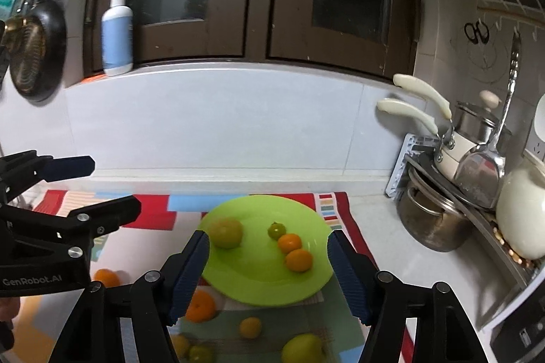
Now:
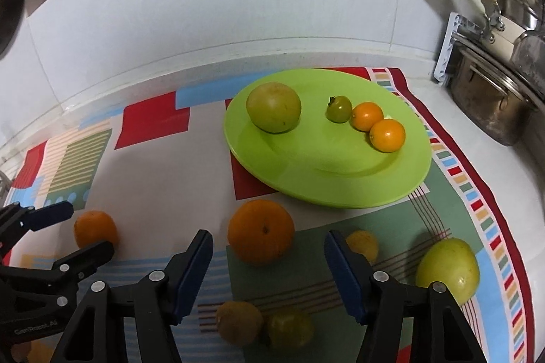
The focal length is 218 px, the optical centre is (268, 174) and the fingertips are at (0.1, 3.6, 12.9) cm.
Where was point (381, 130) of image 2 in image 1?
[292, 257]
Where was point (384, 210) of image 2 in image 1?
[281, 309]
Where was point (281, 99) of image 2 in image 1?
[229, 230]
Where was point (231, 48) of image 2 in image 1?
[212, 171]
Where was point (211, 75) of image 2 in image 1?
[196, 189]
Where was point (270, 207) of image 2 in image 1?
[203, 294]
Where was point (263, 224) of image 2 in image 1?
[196, 303]
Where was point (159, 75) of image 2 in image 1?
[158, 180]
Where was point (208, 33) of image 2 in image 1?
[197, 158]
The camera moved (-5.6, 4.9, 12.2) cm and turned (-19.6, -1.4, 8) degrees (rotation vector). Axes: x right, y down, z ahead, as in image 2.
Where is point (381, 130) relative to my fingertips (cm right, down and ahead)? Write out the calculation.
Same point in image 1: (292, 257)
Lens distortion: too large to triangulate
Depth by eye: about 17.9 cm
Right of the camera: about 10.4 cm
Down from the camera: about -4.0 cm
Offset = (right, down, depth) - fingertips = (10.4, -4.0, 17.9) - (0.1, 3.6, 12.9) = (10.3, -7.6, 5.0) cm
Between the fingers? no
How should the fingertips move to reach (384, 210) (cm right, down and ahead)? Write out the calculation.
Same point in image 1: (281, 309)
Lens distortion: too large to triangulate
Depth by eye: about 15.8 cm
Right of the camera: about 9.5 cm
Down from the camera: about 3.0 cm
Offset = (right, down, depth) - fingertips = (9.5, 3.0, 15.8) - (0.1, 3.6, 12.9) = (9.4, -0.6, 2.9) cm
Between the fingers? no
